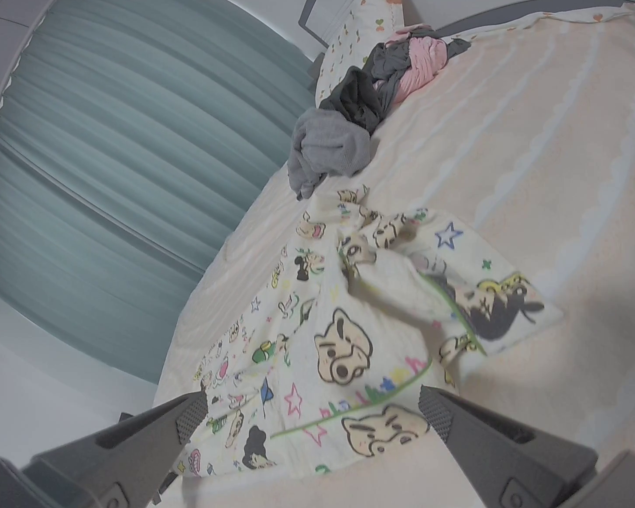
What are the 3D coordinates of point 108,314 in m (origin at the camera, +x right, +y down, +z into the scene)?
(-1.857, 0.485, 1.477)

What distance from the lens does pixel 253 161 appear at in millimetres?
1447

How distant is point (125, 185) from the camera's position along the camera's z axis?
123.9cm

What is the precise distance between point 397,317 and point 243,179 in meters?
1.56

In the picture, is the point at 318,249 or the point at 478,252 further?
the point at 318,249

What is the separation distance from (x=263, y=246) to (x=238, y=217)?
1082mm

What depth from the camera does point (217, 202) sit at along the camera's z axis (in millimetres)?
1476

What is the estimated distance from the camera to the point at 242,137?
1369mm

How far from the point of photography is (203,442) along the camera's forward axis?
0.872 feet

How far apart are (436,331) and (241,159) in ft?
5.17

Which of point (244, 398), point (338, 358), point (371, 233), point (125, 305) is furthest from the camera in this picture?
point (125, 305)

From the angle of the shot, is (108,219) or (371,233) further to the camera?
(108,219)

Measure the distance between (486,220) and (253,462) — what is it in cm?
31.3

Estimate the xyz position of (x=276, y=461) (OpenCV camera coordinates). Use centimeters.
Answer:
(-3.6, 19.0, 15.6)

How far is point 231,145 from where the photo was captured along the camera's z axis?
53.83 inches

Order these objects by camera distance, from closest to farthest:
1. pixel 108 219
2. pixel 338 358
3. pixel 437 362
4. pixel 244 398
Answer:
pixel 437 362 < pixel 338 358 < pixel 244 398 < pixel 108 219

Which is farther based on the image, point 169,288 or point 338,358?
point 169,288

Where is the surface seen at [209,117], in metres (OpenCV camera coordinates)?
(-0.675, -0.892, 1.255)

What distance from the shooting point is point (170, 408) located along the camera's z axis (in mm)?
57

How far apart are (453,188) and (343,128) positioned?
241mm

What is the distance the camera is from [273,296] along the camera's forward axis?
344 millimetres

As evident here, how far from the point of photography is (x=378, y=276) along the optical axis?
120mm

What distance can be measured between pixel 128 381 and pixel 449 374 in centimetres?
288.2
